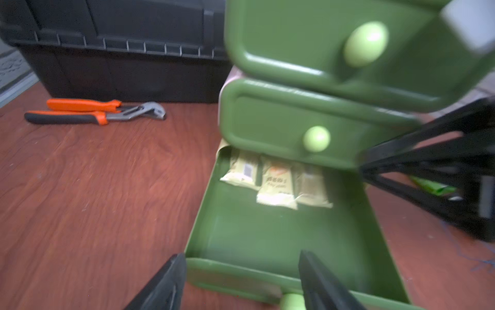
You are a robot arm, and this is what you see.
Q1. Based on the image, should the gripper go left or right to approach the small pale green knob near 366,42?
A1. right

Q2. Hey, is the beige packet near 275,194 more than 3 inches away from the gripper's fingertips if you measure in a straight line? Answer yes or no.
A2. Yes.

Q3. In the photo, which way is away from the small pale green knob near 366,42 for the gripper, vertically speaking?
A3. down

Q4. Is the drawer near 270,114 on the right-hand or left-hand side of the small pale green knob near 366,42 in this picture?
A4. left

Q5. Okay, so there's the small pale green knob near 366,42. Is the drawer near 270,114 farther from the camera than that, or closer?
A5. farther

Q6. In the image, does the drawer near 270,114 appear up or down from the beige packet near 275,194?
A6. up

